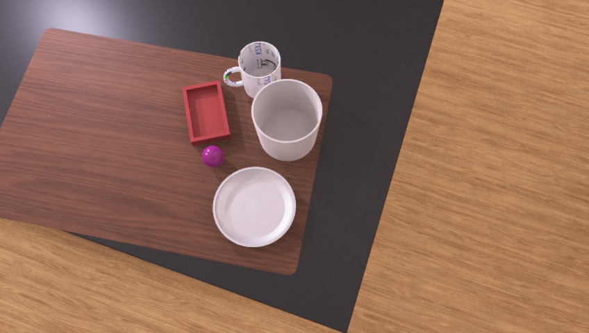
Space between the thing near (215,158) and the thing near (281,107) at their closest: 3.0 inches
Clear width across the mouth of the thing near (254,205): 5.9 inches
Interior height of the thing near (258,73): 3.6 inches
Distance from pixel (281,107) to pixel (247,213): 9.2 inches
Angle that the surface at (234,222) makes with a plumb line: 90 deg
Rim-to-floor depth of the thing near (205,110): 0.6 inches
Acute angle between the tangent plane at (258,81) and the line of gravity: 0 deg
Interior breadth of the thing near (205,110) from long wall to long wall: 2.6 inches
